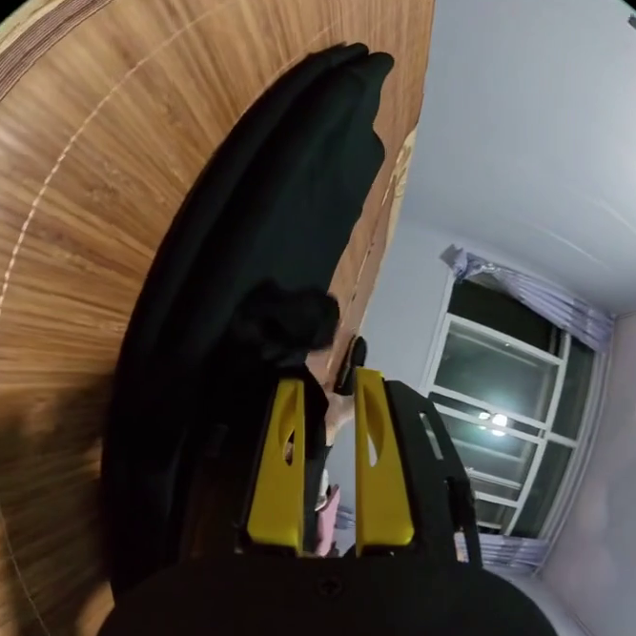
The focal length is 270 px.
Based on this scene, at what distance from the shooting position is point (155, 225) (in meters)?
0.102

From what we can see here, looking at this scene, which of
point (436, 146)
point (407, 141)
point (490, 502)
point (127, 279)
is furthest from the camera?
point (490, 502)

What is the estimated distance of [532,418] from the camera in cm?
248.0

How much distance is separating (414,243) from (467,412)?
2.037 m

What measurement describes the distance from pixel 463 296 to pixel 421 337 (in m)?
0.803

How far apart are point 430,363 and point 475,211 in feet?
5.449

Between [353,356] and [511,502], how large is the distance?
118.15 inches

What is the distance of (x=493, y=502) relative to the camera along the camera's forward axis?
2287 millimetres

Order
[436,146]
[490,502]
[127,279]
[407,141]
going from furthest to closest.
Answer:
[490,502] > [436,146] > [407,141] > [127,279]

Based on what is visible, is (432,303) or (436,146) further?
(432,303)

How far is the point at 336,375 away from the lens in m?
1.291

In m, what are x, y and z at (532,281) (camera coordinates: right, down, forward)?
(2.531, -0.569, 2.632)

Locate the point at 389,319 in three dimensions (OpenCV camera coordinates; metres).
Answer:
(0.763, 0.005, 2.840)

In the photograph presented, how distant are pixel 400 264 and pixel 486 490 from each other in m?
2.887

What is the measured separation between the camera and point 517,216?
82.98 inches

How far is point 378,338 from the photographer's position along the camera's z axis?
9.217 feet

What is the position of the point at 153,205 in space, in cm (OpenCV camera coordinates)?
(-6.7, -4.9, 9.7)

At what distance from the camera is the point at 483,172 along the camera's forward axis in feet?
6.063

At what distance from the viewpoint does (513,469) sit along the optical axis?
2.351 metres

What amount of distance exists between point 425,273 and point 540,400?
2141 mm

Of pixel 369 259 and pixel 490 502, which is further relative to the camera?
pixel 490 502

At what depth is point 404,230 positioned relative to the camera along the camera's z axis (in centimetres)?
306.5

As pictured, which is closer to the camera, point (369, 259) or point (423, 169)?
point (369, 259)
